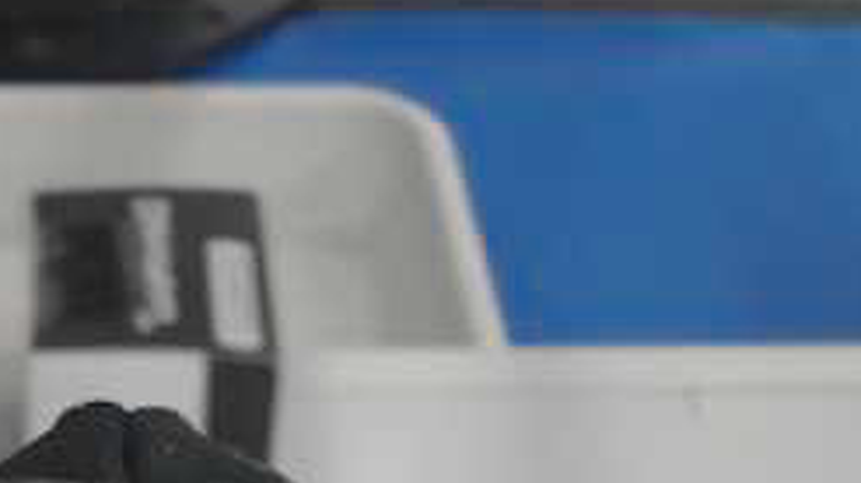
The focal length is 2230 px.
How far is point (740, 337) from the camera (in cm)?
65.0
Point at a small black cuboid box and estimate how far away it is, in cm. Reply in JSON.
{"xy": [155, 316], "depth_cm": 43.6}
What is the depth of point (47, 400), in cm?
43.4
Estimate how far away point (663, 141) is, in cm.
73.7
